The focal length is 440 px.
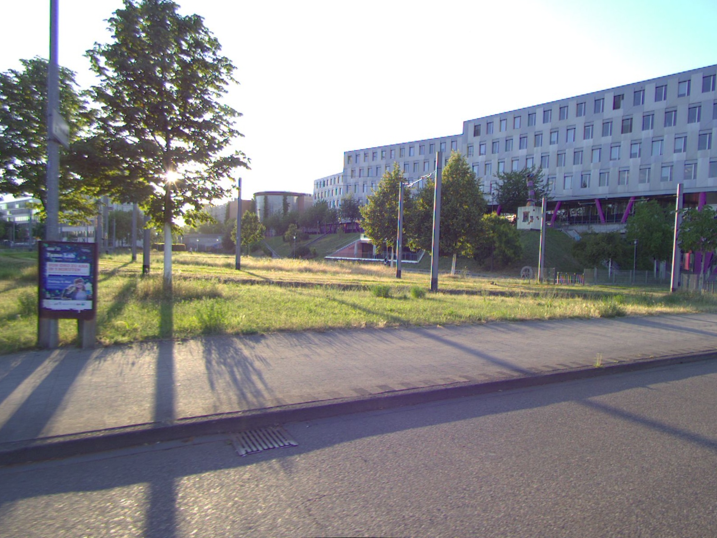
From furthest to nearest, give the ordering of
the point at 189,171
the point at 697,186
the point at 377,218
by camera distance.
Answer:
1. the point at 697,186
2. the point at 377,218
3. the point at 189,171

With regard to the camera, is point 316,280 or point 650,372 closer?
point 650,372

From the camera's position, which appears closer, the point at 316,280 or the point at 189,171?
the point at 189,171

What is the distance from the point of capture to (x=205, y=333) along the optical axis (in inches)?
296

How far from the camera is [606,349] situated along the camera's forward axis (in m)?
7.91

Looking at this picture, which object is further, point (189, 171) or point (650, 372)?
point (189, 171)

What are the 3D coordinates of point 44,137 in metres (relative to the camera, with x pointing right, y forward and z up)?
(-4.16, 5.83, 1.67)

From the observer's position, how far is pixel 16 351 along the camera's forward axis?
5.78 metres

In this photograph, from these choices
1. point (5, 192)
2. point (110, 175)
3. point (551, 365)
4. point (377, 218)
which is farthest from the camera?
point (377, 218)

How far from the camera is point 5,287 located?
1356 centimetres

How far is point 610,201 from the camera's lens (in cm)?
7155

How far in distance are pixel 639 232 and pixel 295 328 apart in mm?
48931

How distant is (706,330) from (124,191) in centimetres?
1492

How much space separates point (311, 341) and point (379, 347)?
3.79 ft

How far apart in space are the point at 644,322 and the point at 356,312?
780 cm

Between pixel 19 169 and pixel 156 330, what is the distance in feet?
45.7

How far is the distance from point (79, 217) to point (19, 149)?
3072mm

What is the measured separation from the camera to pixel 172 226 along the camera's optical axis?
45.0 ft

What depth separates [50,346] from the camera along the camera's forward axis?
6.00 metres

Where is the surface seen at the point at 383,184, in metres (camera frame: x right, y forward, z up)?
(2.40, 42.41, 7.83)

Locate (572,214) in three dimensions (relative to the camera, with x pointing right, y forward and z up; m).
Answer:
(37.20, 77.16, 9.00)

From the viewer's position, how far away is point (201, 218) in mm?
13957

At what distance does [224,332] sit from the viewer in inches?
296
